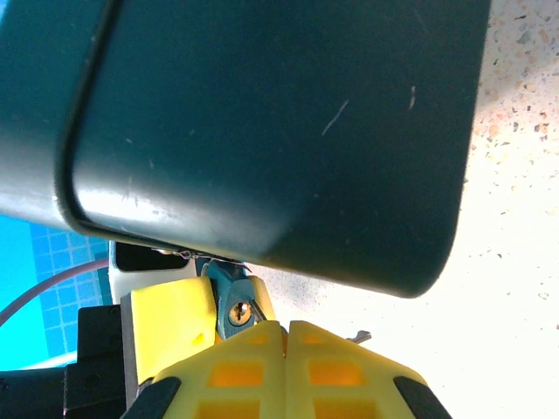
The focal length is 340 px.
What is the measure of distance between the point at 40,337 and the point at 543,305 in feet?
2.652

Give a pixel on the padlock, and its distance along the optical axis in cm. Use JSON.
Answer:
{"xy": [232, 305], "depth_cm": 11.9}

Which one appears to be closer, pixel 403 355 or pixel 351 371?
pixel 351 371

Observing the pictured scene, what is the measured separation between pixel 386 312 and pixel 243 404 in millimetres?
200

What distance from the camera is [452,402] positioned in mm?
190

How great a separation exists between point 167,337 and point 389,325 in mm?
168

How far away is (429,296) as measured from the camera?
0.192 meters

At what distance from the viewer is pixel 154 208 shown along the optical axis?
0.199 feet

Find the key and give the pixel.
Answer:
(359,336)

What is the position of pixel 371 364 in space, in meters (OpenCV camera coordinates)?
(0.018, 0.030, 0.067)

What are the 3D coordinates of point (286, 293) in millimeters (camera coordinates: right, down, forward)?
(7, 109, 464)

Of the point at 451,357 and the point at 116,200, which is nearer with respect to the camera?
the point at 116,200

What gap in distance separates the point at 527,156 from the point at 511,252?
1.56 inches

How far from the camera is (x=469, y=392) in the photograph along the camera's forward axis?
176 mm

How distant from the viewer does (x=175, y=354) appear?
0.116m

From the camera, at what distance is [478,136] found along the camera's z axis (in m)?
0.143

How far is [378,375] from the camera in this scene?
63 millimetres

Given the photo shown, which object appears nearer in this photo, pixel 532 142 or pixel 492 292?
pixel 532 142

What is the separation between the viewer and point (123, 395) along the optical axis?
159 millimetres
